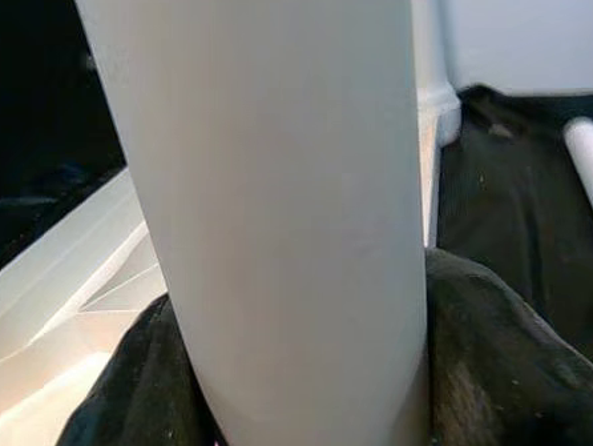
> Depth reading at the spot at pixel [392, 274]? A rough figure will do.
64 mm
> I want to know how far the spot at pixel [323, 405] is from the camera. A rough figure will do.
65 mm
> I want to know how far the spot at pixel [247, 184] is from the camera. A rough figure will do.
56 mm
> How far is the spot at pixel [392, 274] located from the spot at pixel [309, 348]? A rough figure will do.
13 mm
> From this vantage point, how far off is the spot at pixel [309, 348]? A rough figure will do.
62 mm
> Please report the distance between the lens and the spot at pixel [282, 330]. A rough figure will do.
61 mm
